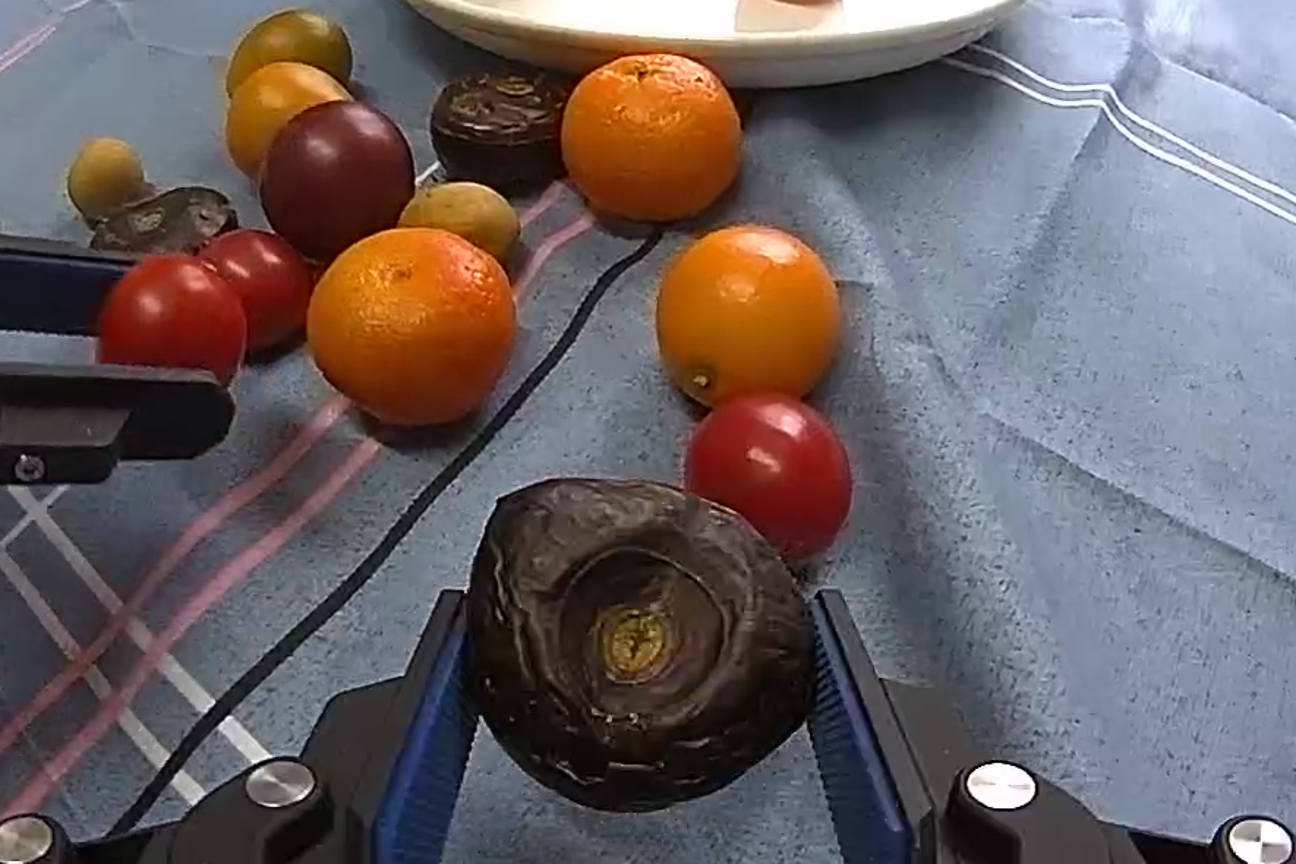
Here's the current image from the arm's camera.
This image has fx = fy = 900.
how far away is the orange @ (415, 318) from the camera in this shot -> Depth: 16.8cm.
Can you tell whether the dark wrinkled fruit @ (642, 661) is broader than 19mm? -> Yes
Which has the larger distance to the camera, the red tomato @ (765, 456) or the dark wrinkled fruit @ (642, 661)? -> The red tomato is the farther one.
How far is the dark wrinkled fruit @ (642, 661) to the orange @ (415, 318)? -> Approximately 8.9cm.
